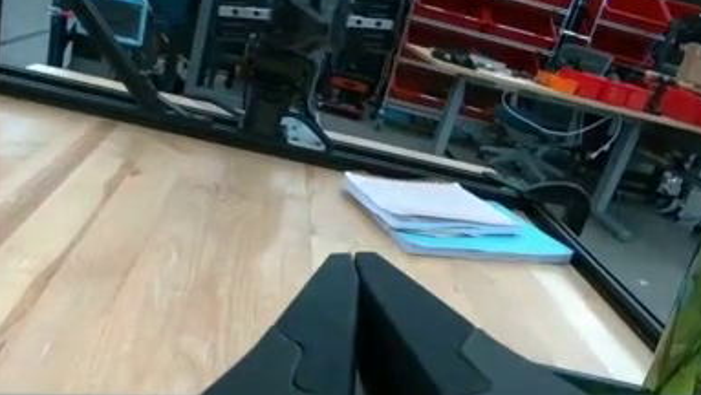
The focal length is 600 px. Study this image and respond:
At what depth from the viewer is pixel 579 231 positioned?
0.807m

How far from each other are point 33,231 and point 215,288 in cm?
14.7

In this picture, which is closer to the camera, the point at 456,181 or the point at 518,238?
the point at 518,238

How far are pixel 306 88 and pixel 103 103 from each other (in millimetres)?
253

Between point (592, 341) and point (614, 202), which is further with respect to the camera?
point (614, 202)

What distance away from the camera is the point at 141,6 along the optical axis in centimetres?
238.2

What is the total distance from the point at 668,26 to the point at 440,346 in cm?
433.2

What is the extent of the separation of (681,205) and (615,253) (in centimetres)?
107.9

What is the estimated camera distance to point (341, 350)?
0.070 meters

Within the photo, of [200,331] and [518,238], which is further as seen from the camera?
[518,238]

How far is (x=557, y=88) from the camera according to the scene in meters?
3.276

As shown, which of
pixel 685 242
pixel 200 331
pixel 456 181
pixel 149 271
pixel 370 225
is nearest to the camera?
pixel 200 331

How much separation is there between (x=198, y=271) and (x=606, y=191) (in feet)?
11.595

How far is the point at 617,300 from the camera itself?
1.973ft

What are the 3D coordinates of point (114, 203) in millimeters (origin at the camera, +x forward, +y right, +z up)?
(508, -210, -6)

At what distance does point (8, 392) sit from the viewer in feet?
0.947

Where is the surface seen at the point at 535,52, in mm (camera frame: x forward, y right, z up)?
(3679, 1109, 887)

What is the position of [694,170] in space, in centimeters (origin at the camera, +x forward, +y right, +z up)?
(372.1, 203.5, 16.4)

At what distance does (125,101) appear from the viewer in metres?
0.727

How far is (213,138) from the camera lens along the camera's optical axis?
0.726 metres

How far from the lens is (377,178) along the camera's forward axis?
72.2 cm

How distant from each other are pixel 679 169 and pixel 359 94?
1966 millimetres

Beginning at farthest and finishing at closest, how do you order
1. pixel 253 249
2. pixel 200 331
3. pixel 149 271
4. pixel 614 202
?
pixel 614 202 > pixel 253 249 > pixel 149 271 > pixel 200 331
